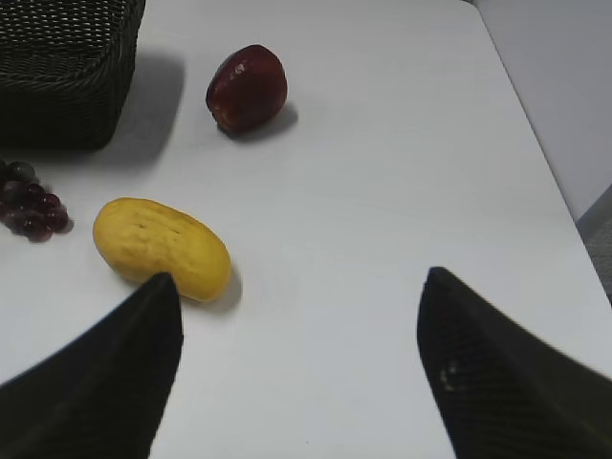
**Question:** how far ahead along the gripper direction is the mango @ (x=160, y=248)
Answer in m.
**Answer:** Close to 0.203 metres.

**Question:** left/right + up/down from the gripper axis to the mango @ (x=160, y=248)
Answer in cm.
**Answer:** The gripper should go 10.1 centimetres to the left and 9.2 centimetres down.

